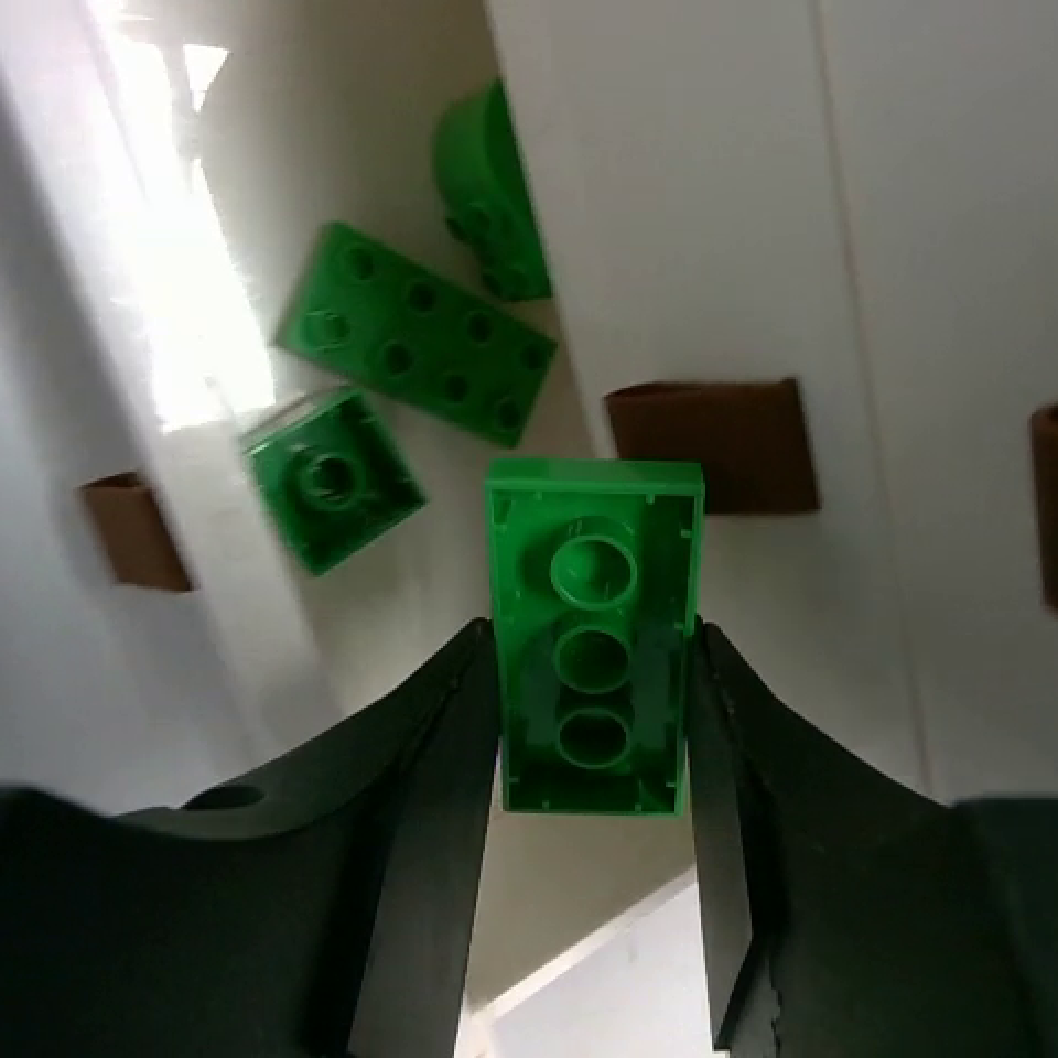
### Before the grasp: does the small bright-green studded plastic brick @ (594, 541) fit within a 15 mm grip aperture?
no

### How far apart are the dark green lego @ (481, 177) and the green brick @ (329, 468) in real space, point to point?
Roughly 74 mm in a straight line.

### From the camera, how far is the green brick @ (329, 468)?
Close to 194 mm.

